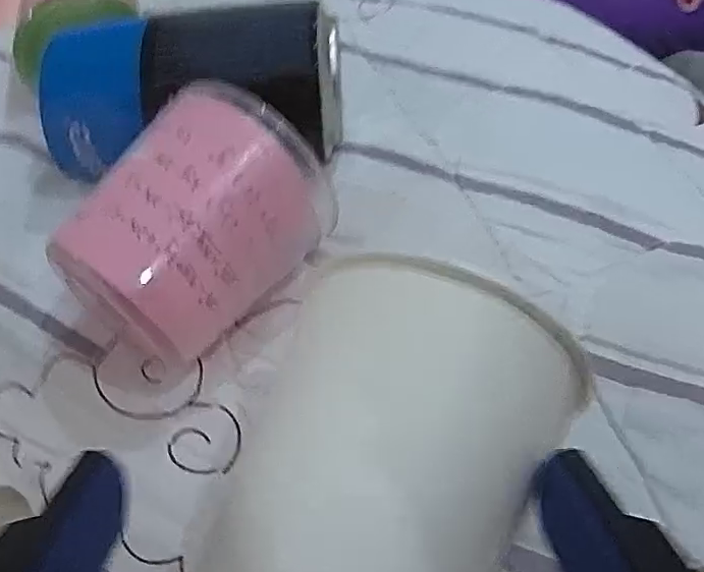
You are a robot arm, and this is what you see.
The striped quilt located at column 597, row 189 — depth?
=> 0.229 m
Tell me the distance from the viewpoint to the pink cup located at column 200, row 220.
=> 0.162 m
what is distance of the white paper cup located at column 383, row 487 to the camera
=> 0.103 m
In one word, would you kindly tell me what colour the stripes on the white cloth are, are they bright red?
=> Grey
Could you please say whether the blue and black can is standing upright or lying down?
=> Lying on its side
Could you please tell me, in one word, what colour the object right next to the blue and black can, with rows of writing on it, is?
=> Pink
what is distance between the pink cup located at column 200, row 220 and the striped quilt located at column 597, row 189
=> 0.153 m
